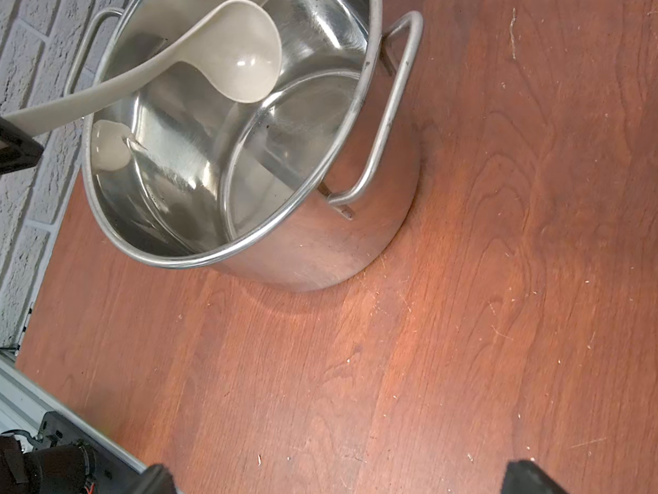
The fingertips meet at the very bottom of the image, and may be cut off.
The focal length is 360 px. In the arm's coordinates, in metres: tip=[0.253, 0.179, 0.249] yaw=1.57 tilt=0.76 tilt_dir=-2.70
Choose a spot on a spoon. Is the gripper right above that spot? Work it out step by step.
Spoon: pixel (232, 44)
Spot straight below the gripper: (448, 400)
Gap right in the picture ~ -0.186 m
Gap up in the picture ~ 0.320 m
Picture right, in the arm's axes = (cos(yaw), sin(yaw)) = (cos(1.57), sin(1.57)) = (0.001, 1.000)
Picture up, in the arm's axes = (-sin(yaw), cos(yaw)) = (-1.000, 0.001)
Move = gap right * picture right + gap up * picture up = -0.186 * (0.001, 1.000) + 0.320 * (-1.000, 0.001) = (-0.320, -0.186) m
New position = tip + move = (0.253, 0.179) + (-0.320, -0.186) = (-0.067, -0.007) m
Distance to move = sqrt((-0.320)**2 + (-0.186)**2) = 0.370 m
Lined up (within 0.02 m)? 0.370 >= 0.02, so no
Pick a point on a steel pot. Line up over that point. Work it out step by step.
Steel pot: pixel (268, 190)
Spot straight below the gripper: (448, 400)
Gap right in the picture ~ -0.192 m
Gap up in the picture ~ 0.209 m
Picture right, in the arm's axes = (cos(yaw), sin(yaw)) = (cos(1.57), sin(1.57)) = (0.001, 1.000)
Picture up, in the arm's axes = (-sin(yaw), cos(yaw)) = (-1.000, 0.001)
Move = gap right * picture right + gap up * picture up = -0.192 * (0.001, 1.000) + 0.209 * (-1.000, 0.001) = (-0.209, -0.192) m
New position = tip + move = (0.253, 0.179) + (-0.209, -0.192) = (0.044, -0.013) m
Distance to move = sqrt((-0.209)**2 + (-0.192)**2) = 0.284 m
Lined up before moving (within 0.02 m)? 0.284 >= 0.02, so no
